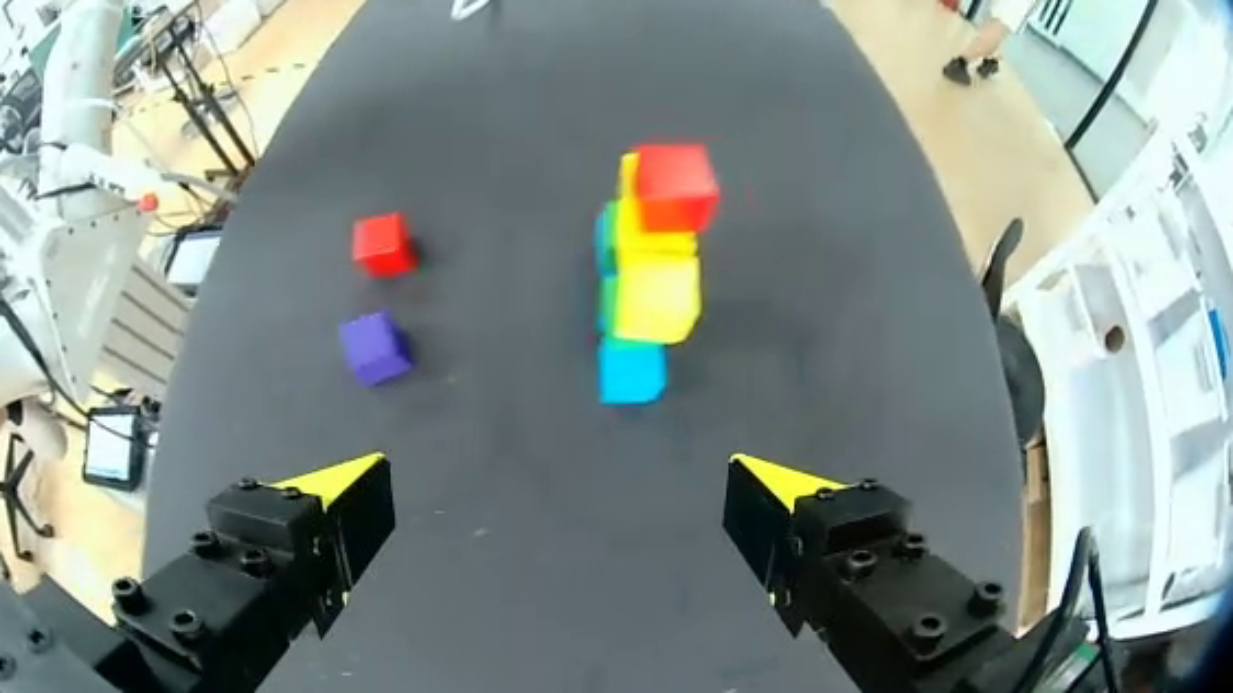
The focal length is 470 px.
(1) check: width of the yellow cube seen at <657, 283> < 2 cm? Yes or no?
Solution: No
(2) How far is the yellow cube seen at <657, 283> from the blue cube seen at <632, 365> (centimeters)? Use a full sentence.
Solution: Taking depth into account, the yellow cube seen at <657, 283> and the blue cube seen at <632, 365> are 6.0 cm apart.
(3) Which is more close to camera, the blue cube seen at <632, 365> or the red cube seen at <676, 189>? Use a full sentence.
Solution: Checking the blue cube seen at <632, 365> against the red cube seen at <676, 189>, the one with less depth is the red cube.
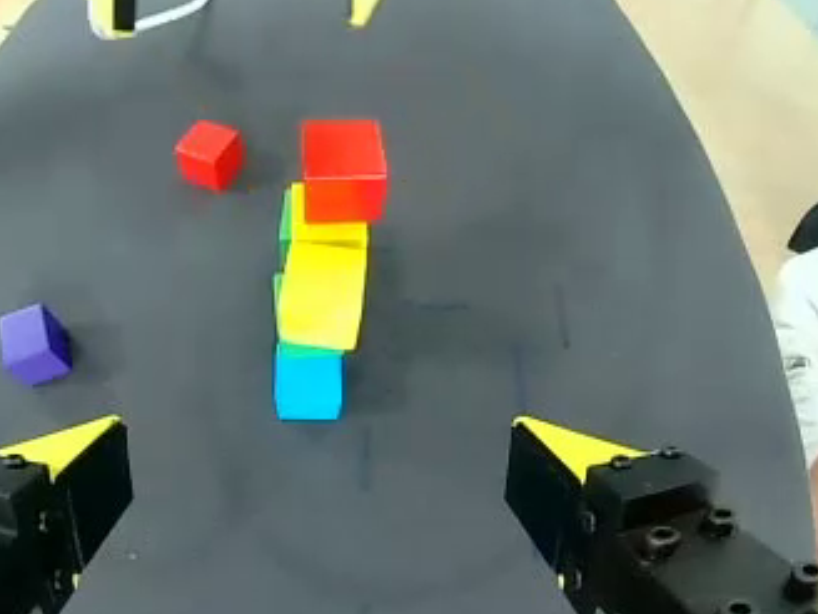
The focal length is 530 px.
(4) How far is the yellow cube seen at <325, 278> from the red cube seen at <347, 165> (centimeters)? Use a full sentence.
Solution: Taking depth into account, the yellow cube seen at <325, 278> and the red cube seen at <347, 165> are 4.2 cm apart.
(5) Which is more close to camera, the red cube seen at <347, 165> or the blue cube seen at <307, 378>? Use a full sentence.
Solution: Checking the red cube seen at <347, 165> against the blue cube seen at <307, 378>, the one with less depth is the red cube.
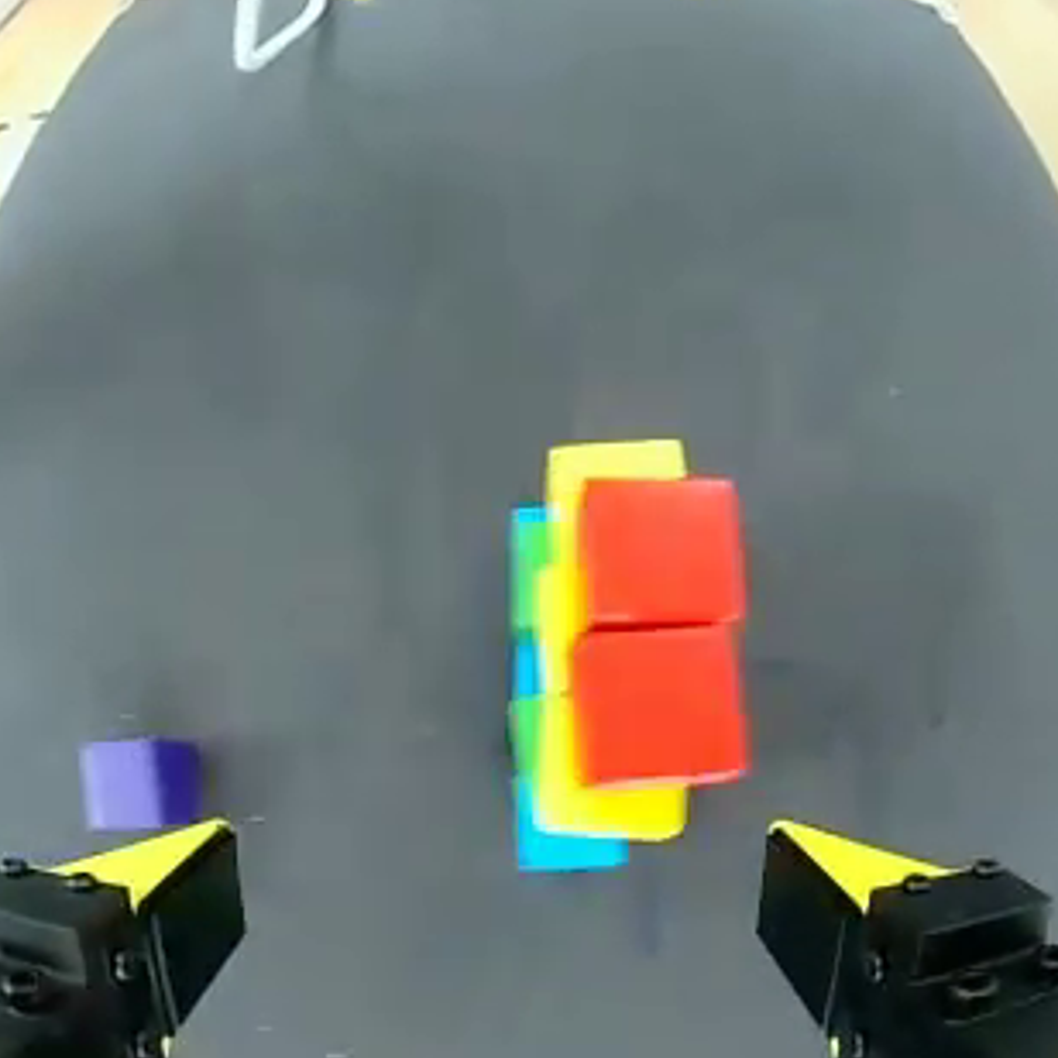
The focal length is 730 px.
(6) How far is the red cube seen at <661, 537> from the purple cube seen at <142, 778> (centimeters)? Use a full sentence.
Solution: Taking depth into account, the red cube seen at <661, 537> and the purple cube seen at <142, 778> are 18.2 cm apart.
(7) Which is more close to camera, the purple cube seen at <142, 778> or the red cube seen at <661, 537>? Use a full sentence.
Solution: Checking the purple cube seen at <142, 778> against the red cube seen at <661, 537>, the one with less depth is the red cube.
